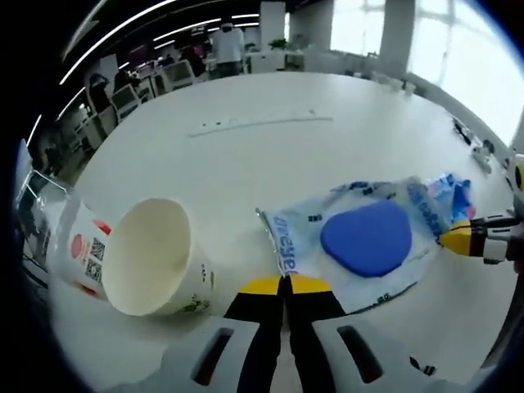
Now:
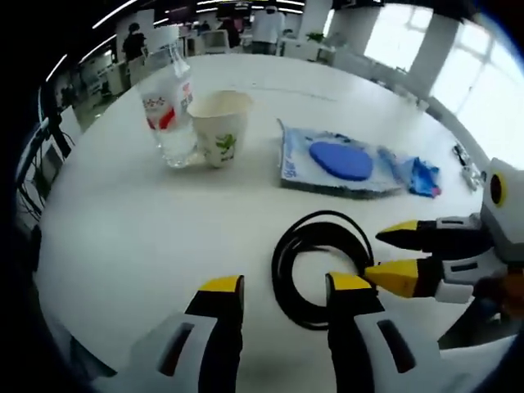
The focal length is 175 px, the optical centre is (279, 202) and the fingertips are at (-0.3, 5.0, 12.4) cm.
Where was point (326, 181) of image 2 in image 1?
[356, 296]
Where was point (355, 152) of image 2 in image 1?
[384, 211]
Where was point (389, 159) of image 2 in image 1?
[424, 201]
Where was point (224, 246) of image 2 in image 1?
out of view
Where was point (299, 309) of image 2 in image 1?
out of view
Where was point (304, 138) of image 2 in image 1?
[308, 221]
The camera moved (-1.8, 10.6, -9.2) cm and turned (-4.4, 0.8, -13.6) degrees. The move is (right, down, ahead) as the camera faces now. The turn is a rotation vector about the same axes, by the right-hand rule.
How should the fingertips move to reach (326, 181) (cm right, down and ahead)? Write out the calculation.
Same point in image 1: (356, 296)
Lens distortion: too large to triangulate
Estimated depth ~ 21.3 cm
Right of the camera ~ 5.9 cm
Down from the camera ~ -2.6 cm
Offset = (right, down, depth) - fingertips = (5.9, -2.6, 21.3) - (-0.3, 5.0, 12.4) = (6.2, -7.6, 8.9) cm
Would closing now pinch that exact spot? no
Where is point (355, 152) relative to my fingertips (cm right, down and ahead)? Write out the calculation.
Same point in image 1: (384, 211)
Lens distortion: too large to triangulate
Estimated depth ~ 25.9 cm
Right of the camera ~ 12.5 cm
Down from the camera ~ -8.2 cm
Offset = (right, down, depth) - fingertips = (12.5, -8.2, 25.9) - (-0.3, 5.0, 12.4) = (12.8, -13.2, 13.5) cm
Would closing now pinch that exact spot? no
